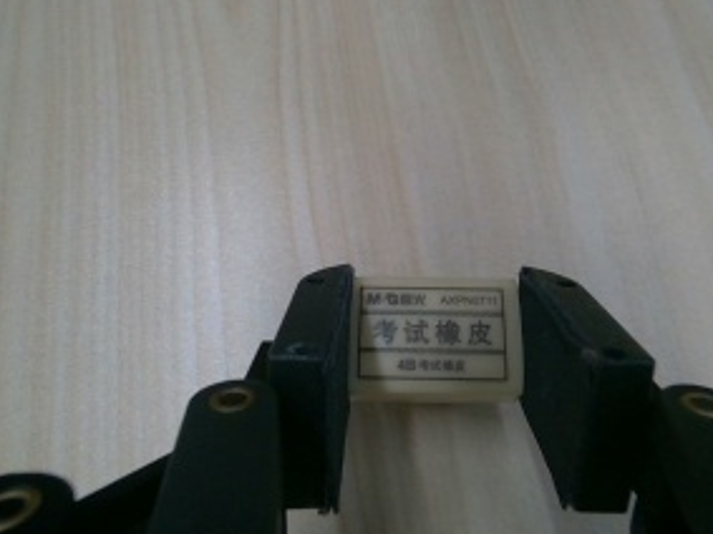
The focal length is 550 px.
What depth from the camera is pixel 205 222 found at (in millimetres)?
130

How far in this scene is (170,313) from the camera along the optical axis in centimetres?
12.3

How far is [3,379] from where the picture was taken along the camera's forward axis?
0.12m

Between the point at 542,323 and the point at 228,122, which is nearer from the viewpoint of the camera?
the point at 542,323

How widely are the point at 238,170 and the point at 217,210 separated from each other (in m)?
0.01

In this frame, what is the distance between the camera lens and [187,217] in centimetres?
13.1

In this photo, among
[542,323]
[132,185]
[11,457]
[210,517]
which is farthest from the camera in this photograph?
[132,185]

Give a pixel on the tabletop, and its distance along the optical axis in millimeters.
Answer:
(159, 157), 137 millimeters

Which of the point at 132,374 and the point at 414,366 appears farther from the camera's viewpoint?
the point at 132,374

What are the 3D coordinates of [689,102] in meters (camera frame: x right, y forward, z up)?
(0.088, 0.141, 0.044)

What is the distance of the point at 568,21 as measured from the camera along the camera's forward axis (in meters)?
0.15

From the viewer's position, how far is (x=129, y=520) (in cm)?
6.3

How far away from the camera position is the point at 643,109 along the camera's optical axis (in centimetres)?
14.0

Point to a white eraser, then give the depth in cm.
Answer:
(432, 343), 8.5 cm

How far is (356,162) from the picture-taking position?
0.445 feet

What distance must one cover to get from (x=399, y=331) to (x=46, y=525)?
5.2 centimetres

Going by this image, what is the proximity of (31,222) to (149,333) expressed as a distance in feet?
0.13

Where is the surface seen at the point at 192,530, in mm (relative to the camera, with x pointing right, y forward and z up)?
(-15, 49, -23)

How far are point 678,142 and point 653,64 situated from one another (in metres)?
0.03
